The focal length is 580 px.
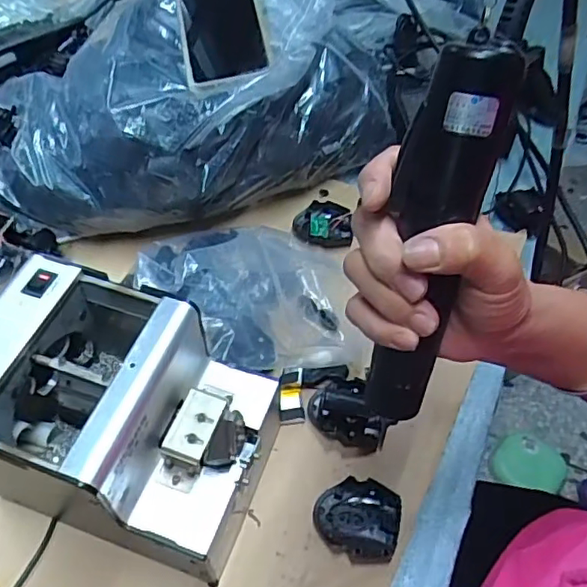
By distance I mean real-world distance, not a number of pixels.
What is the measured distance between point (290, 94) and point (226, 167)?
0.089m

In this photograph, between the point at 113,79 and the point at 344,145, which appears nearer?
the point at 113,79

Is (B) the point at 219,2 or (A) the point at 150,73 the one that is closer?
(A) the point at 150,73

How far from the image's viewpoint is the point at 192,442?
0.354 meters

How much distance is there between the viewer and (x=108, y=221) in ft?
1.819

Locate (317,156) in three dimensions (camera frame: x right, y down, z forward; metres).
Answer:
(0.024, -0.137, 0.585)

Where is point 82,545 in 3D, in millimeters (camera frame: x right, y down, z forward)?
(-147, 175, 405)

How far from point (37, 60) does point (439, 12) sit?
18.31 inches

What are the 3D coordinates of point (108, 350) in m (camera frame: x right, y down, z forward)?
(-0.136, 0.042, 0.428)

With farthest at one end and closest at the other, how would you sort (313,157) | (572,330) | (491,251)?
(313,157), (572,330), (491,251)

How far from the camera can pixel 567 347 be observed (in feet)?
1.121

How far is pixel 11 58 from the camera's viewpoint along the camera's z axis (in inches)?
26.77

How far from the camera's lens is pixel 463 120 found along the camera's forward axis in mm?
251

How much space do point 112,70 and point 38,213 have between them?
15.5 cm

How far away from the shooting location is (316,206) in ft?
1.940

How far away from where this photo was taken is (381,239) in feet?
0.929

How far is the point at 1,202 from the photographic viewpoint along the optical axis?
581 millimetres

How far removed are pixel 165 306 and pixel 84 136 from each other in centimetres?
24.0

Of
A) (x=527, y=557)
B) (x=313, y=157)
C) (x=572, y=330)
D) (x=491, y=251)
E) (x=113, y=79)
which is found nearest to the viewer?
(x=491, y=251)

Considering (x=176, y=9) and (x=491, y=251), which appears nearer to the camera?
(x=491, y=251)

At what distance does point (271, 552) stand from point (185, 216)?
0.309 m

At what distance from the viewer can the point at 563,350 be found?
1.124 feet

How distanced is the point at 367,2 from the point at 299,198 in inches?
10.12
